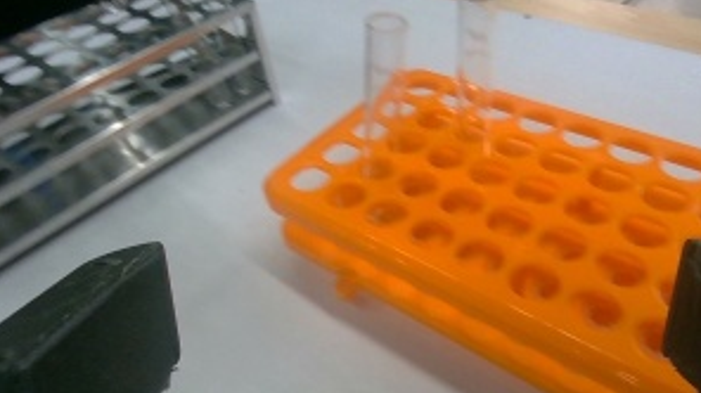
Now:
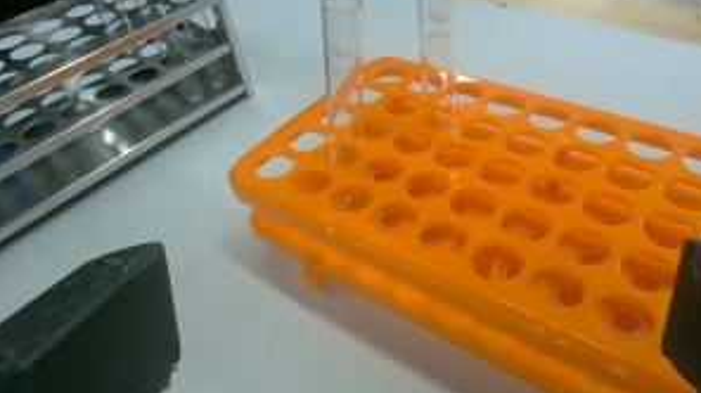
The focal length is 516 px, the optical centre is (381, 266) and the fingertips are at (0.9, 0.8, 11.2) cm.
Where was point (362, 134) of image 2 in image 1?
[396, 148]
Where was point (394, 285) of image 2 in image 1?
[425, 298]
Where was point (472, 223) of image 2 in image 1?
[509, 242]
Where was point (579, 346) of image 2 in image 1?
[595, 358]
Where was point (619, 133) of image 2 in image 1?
[652, 153]
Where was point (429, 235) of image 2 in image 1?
[465, 253]
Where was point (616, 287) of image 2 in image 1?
[654, 311]
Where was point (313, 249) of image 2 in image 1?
[345, 261]
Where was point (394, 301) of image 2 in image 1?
[425, 315]
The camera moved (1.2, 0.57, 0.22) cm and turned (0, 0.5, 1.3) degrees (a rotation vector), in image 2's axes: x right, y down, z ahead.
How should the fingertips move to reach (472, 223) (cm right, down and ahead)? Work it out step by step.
Match in image 1: (509, 242)
Lens distortion: small
Corrected for the turn = (509, 242) rotated by (0, -0.5, -1.3) degrees = (504, 239)
Parallax in x = 504 - 472 = 32 px
Pixels from centre = 504 - 381 = 123 px
Depth = (focal length × move right - pixels from centre × move ahead) / parallax = (516 × 1.2 - 123 × 0.22) / 32 = (619.2 - 27.06) / 32 = 592.14 / 32 = 18.5 cm
Right of the camera = (x - centre x) × depth / focal length = (472 - 381) × 18.5 / 516 = 3.3 cm
Down from the camera = (y - centre y) × depth / focal length = (223 - 266) × 18.5 / 516 = -1.5 cm
Offset = (right, down, depth) - fingertips = (3.3, -1.5, 18.5) - (0.9, 0.8, 11.2) = (2.4, -2.3, 7.3) cm
Between the fingers? no
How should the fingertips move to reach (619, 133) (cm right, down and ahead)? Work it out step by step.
Match in image 1: (652, 153)
Lens distortion: small
Corrected for the turn = (652, 153) rotated by (0, -0.5, -1.3) degrees = (644, 147)
Parallax in x = 644 - 619 = 25 px
Pixels from centre = 644 - 381 = 263 px
Depth = (focal length × move right - pixels from centre × move ahead) / parallax = (516 × 1.2 - 263 × 0.22) / 25 = (619.2 - 57.86) / 25 = 561.34 / 25 = 22.5 cm
Right of the camera = (x - centre x) × depth / focal length = (619 - 381) × 22.5 / 516 = 10.4 cm
Down from the camera = (y - centre y) × depth / focal length = (133 - 266) × 22.5 / 516 = -5.8 cm
Offset = (right, down, depth) - fingertips = (10.4, -5.8, 22.5) - (0.9, 0.8, 11.2) = (9.5, -6.6, 11.3) cm
Between the fingers? no
